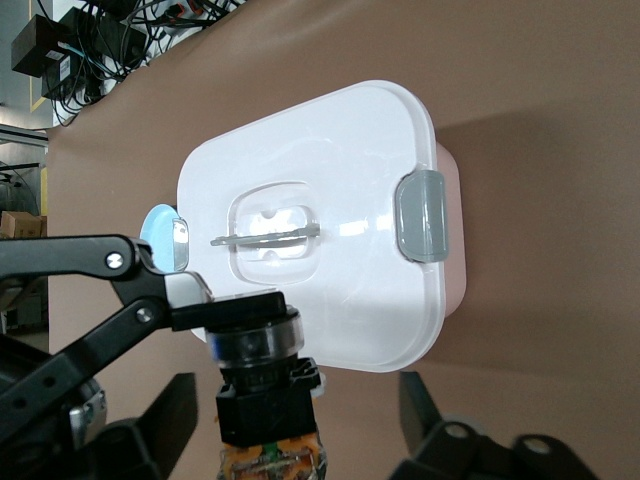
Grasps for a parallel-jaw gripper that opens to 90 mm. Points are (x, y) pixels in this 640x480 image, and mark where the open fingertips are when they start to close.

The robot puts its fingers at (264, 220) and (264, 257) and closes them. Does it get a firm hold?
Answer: Yes

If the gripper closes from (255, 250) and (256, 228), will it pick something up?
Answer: Yes

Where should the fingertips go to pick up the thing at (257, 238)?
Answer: [[259, 224], [260, 254]]

